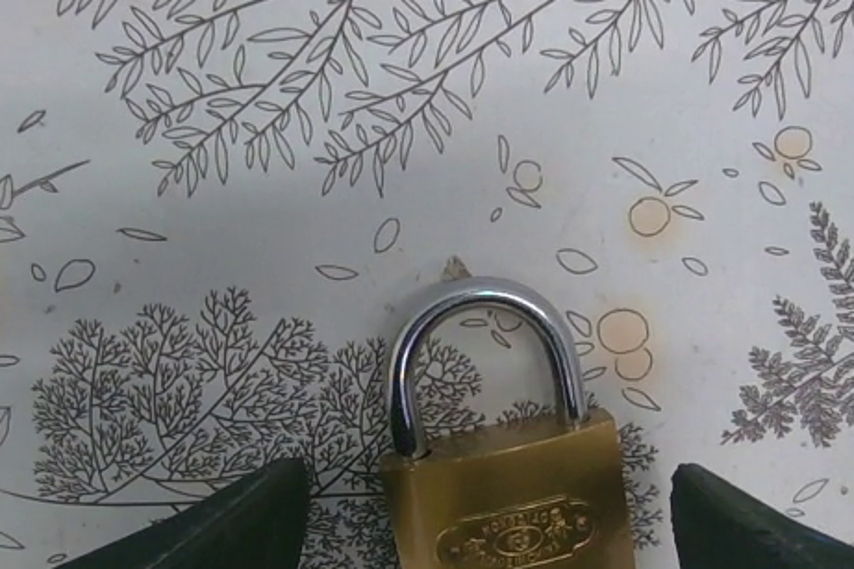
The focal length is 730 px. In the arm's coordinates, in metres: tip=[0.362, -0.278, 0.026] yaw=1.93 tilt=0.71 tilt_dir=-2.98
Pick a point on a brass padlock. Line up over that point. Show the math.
Brass padlock: at (508, 525)
Going straight down, the gripper lands at: (486, 480)
Gap right in the image ≈ 0.002 m
Gap up in the image ≈ -0.006 m
Image right, in the arm's axes = (cos(yaw), sin(yaw)) = (cos(1.93), sin(1.93)) = (-0.352, 0.936)
Image up, in the arm's axes = (-sin(yaw), cos(yaw)) = (-0.936, -0.352)
Move = gap right * image right + gap up * image up = 0.002 * (-0.352, 0.936) + (-0.006) * (-0.936, -0.352) = (0.005, 0.004) m
Target = tip + move = (0.362, -0.278) + (0.005, 0.004) = (0.367, -0.274) m
Distance to move = sqrt(0.005^2 + 0.004^2) = 0.006 m
Lined up before the move (within 0.02 m)? 0.006 < 0.02, so yes
